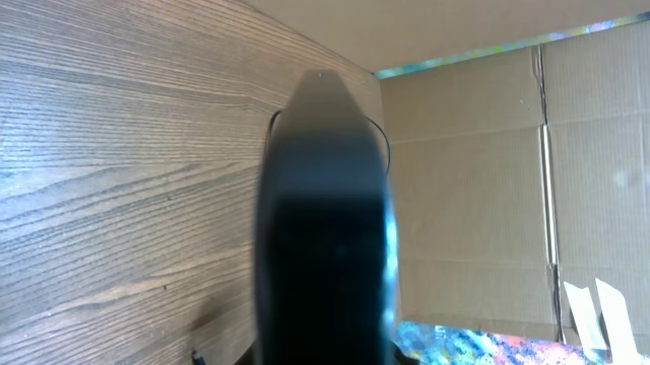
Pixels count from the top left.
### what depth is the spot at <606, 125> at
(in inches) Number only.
32.1

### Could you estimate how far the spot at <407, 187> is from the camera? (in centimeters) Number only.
106.9

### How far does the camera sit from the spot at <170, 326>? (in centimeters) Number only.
37.5

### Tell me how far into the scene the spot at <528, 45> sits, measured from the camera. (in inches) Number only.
34.7

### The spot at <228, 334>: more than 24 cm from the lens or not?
yes

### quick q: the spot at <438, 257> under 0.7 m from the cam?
no

